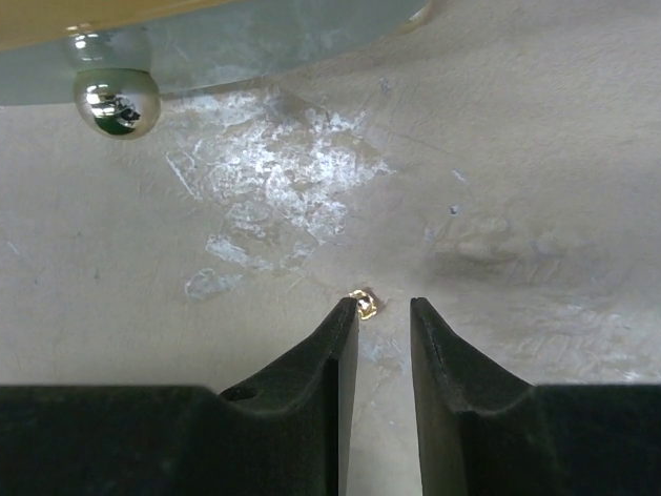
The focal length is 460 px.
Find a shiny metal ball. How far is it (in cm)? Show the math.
Location: (115, 91)
Edge pixels: (117, 69), (117, 138)
Size in the image = 138 - 69 = 69 px
Real size ~ 1.9 cm
Depth = focal length * real size / size in the image = 460 * 1.9 / 69 = 12.7 cm
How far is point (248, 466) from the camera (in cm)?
4.8
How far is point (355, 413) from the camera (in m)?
0.208
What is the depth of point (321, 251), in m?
0.194
